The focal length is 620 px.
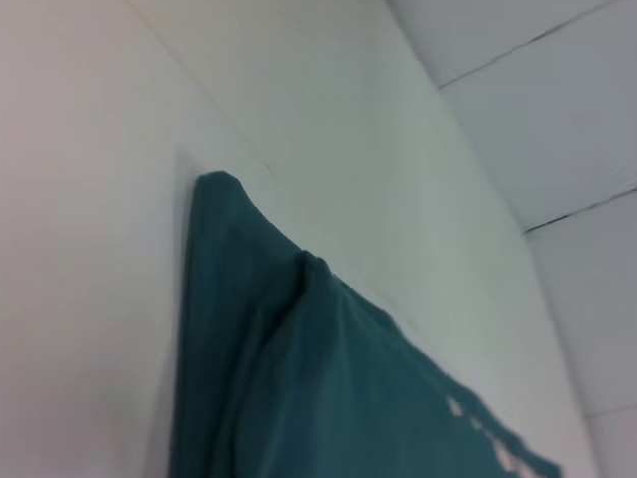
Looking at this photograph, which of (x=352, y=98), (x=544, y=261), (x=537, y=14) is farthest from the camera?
(x=544, y=261)

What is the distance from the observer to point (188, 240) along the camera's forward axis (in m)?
0.27

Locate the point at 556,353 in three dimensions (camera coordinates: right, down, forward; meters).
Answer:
(0.366, 0.177, 0.963)

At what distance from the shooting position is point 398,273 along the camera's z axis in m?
0.48

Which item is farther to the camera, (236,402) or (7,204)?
(236,402)

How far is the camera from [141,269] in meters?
0.23

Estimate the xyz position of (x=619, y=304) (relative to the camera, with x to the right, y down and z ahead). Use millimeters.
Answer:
(478, 105, 998)

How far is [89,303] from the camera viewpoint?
0.676 ft

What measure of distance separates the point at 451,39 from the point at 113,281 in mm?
808

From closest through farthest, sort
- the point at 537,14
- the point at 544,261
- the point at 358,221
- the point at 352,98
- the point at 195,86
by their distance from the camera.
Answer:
the point at 195,86, the point at 358,221, the point at 352,98, the point at 537,14, the point at 544,261

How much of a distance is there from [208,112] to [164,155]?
0.191 ft

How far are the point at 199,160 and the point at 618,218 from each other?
3.211 feet

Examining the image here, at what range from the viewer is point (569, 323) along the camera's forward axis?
1033mm

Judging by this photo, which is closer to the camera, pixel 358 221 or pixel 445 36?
pixel 358 221

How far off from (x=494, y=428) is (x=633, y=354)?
1.741 feet

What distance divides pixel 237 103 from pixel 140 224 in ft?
0.45

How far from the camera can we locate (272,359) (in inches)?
10.20

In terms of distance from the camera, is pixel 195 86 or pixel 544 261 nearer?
pixel 195 86

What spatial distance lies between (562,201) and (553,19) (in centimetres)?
35.6

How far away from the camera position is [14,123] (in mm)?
208

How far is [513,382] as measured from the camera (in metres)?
0.66

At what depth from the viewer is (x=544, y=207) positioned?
113.8 cm

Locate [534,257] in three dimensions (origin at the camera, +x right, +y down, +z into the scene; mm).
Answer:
(395, 34, 1144)
